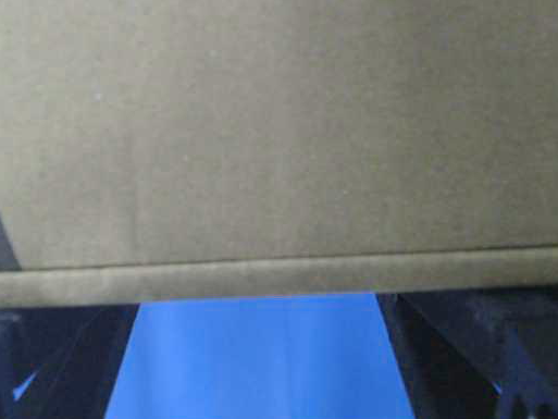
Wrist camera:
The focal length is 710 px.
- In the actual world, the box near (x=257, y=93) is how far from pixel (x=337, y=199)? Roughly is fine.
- approximately 2 centimetres
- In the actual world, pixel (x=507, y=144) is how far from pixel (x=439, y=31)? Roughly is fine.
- approximately 2 centimetres
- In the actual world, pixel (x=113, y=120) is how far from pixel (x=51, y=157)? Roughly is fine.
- approximately 1 centimetre
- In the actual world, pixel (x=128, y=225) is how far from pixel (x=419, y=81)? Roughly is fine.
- approximately 4 centimetres
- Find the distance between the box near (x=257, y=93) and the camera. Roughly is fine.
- approximately 9 centimetres
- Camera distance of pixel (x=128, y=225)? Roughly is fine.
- approximately 9 centimetres
